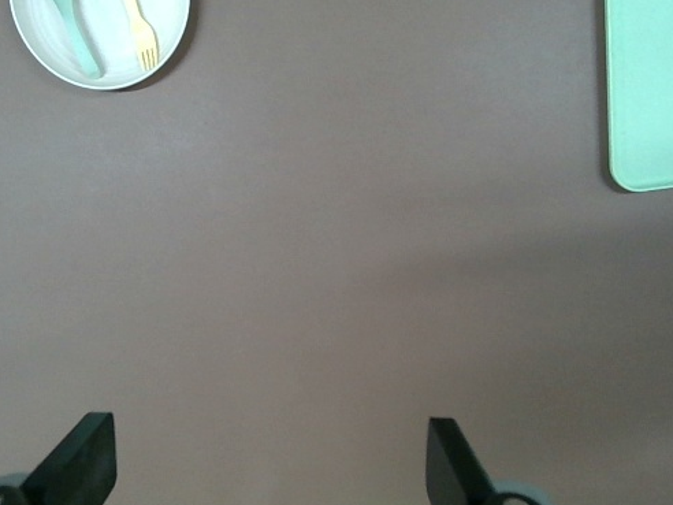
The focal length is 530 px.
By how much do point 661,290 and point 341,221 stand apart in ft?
1.31

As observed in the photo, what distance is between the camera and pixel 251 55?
596 mm

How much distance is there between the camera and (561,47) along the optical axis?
2.009ft

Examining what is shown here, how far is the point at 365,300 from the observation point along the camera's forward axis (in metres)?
0.65

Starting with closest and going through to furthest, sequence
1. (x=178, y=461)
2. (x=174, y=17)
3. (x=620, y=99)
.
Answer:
(x=174, y=17) → (x=620, y=99) → (x=178, y=461)

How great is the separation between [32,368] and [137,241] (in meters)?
0.22

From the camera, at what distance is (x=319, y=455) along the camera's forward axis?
68.0 centimetres

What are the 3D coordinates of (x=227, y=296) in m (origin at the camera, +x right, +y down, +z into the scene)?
(-0.133, 0.053, 0.641)

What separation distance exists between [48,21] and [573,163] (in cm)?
62.8

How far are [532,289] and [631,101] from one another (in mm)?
242

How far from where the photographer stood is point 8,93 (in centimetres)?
59.0

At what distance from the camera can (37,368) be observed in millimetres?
645

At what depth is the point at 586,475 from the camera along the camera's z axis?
701 mm

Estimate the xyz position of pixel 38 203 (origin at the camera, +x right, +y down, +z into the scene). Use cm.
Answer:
(-35.7, -5.9, 61.2)

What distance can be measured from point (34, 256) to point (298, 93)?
14.74 inches

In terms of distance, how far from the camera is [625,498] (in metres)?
0.71

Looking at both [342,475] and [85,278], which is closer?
[85,278]

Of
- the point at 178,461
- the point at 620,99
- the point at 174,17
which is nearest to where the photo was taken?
the point at 174,17

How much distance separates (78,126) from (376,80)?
351 mm

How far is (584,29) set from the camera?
61.0cm

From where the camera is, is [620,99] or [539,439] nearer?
[620,99]

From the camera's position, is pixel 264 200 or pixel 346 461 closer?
pixel 264 200

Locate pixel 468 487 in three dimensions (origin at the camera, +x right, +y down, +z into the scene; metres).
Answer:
(0.029, 0.051, 0.118)
